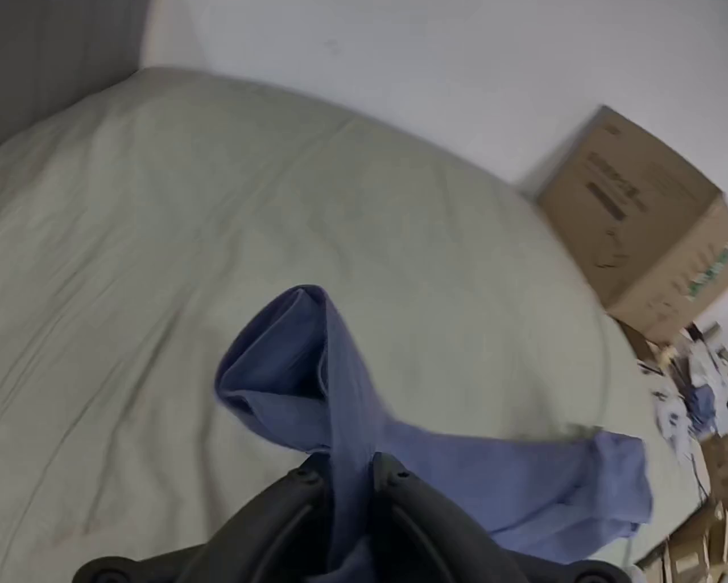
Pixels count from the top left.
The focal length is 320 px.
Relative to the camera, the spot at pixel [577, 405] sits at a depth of 42 centimeters.
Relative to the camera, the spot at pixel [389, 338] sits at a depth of 36 centimeters.
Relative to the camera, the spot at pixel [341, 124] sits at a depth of 78 centimeters.
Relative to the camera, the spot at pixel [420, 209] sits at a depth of 60 centimeters.
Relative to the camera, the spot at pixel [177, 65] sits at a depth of 77 centimeters.
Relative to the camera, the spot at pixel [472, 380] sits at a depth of 37 centimeters.
